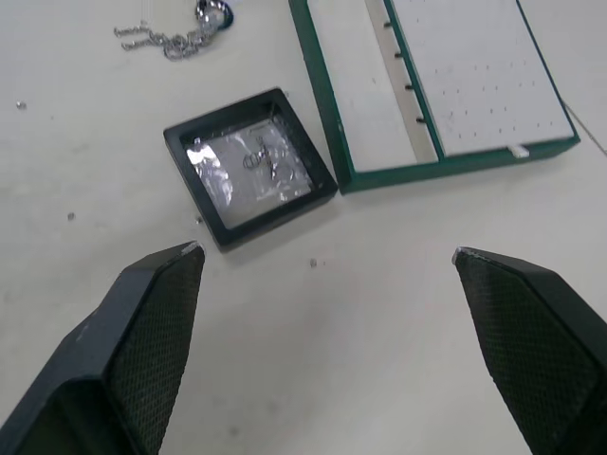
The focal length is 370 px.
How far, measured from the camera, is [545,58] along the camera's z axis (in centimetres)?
27.6

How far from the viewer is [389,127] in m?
0.223

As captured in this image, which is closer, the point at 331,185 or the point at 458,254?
the point at 458,254

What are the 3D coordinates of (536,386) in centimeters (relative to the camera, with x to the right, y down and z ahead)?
(4.4, 3.0, 7.0)

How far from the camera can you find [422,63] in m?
0.227

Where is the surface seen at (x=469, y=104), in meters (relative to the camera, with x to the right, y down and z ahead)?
(0.101, -0.075, 0.225)

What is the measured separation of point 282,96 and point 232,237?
84 millimetres

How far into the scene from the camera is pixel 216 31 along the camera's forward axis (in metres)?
0.228

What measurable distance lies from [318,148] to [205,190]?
74mm

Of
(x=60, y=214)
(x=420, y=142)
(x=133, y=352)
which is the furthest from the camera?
(x=420, y=142)

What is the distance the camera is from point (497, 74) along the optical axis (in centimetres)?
23.4

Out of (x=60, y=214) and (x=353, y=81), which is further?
(x=353, y=81)

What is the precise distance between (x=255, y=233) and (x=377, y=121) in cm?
10.1

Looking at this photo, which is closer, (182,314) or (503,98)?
(182,314)

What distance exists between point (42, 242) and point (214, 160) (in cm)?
9.3

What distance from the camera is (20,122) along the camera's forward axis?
0.633ft

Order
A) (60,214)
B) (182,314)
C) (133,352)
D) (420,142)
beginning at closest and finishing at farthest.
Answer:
(133,352), (182,314), (60,214), (420,142)

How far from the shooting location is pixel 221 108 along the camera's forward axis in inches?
7.82

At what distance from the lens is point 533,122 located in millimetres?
229

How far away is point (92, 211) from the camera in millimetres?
189

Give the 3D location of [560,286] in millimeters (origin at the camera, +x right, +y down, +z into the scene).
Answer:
(50, 12, 72)

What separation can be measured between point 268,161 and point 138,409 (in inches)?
6.13

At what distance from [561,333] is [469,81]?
207mm
